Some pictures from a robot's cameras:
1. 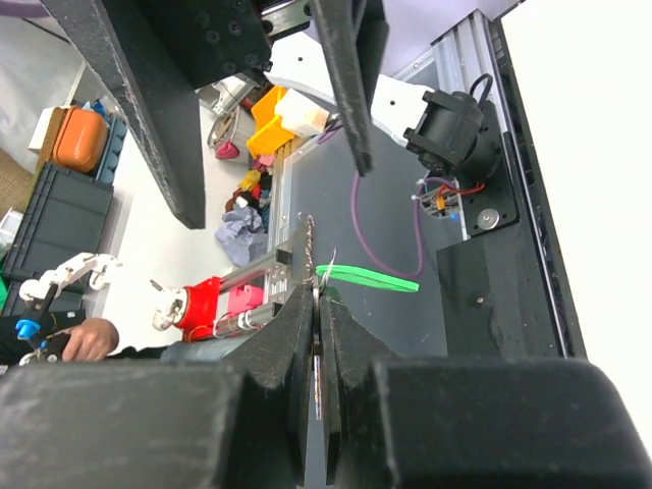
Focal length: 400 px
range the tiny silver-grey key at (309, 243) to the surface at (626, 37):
56.4 cm
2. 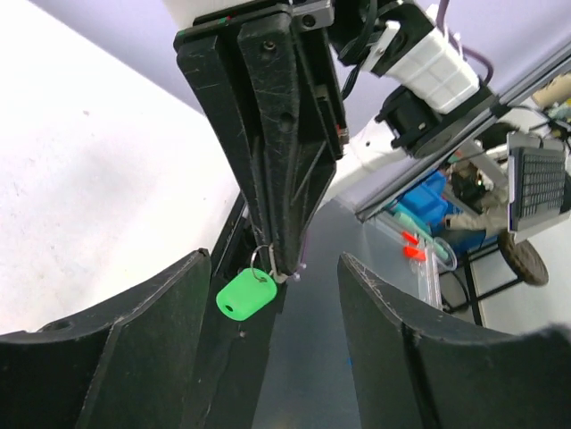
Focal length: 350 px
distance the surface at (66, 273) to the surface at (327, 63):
46.4 cm
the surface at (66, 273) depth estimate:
47.8 cm
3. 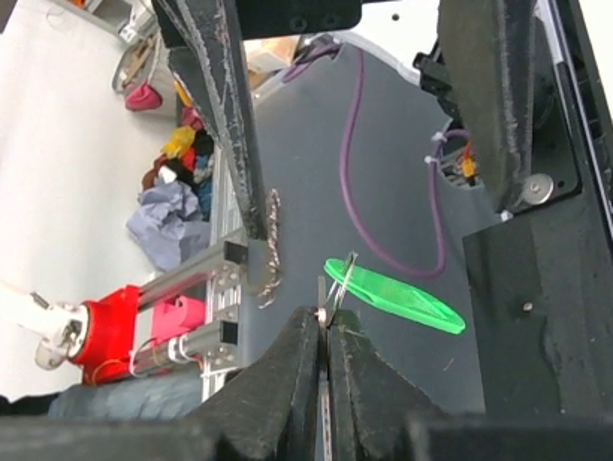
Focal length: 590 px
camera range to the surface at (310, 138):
81.7 cm
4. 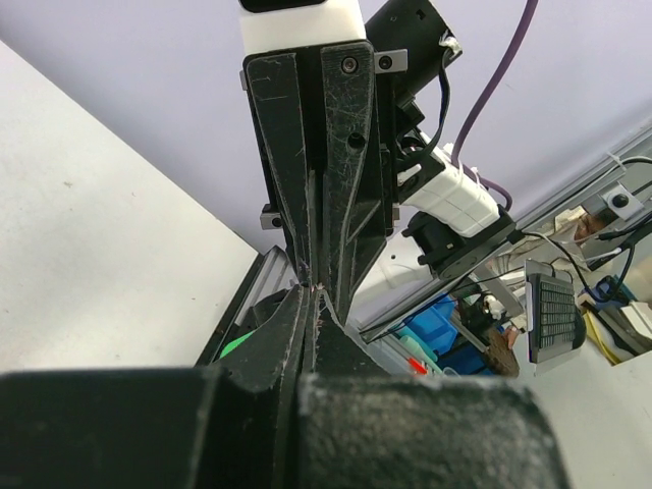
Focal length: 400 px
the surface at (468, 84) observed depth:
66.5 cm
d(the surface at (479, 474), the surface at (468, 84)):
73.7 cm
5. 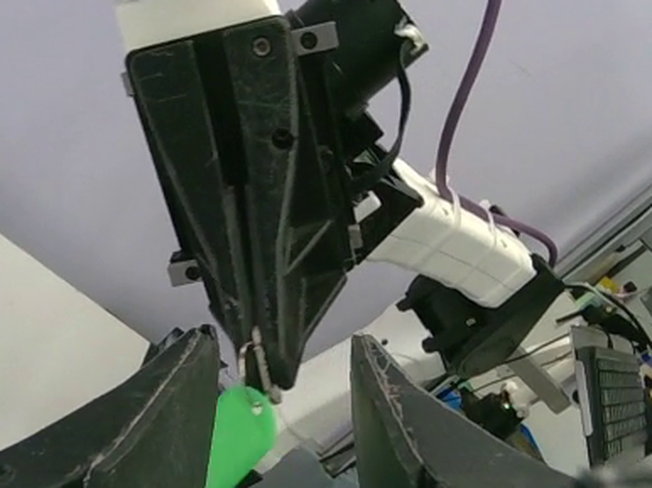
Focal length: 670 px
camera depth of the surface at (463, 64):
74.8 cm
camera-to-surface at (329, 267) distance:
25.9 cm
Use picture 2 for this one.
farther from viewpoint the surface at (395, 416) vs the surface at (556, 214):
The surface at (556, 214)
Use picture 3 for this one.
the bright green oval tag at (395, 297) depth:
14.5 cm
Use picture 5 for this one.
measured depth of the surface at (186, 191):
22.0 cm
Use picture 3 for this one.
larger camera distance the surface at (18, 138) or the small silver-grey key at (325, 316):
The surface at (18, 138)
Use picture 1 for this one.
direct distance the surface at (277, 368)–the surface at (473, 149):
48.7 cm
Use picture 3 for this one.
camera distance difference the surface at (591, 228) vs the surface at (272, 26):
29.5 cm
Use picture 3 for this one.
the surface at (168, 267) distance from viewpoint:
251.7 cm
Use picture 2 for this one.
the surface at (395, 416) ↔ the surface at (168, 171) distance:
65.1 cm
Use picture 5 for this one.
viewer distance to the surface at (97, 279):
86.1 cm
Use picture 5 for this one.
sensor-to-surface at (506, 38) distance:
74.1 cm
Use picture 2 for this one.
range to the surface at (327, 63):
18.5 cm
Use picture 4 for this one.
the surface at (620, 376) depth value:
212.3 cm
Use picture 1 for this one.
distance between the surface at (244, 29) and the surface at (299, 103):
75.3 cm
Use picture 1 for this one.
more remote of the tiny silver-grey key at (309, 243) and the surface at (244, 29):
The tiny silver-grey key at (309, 243)
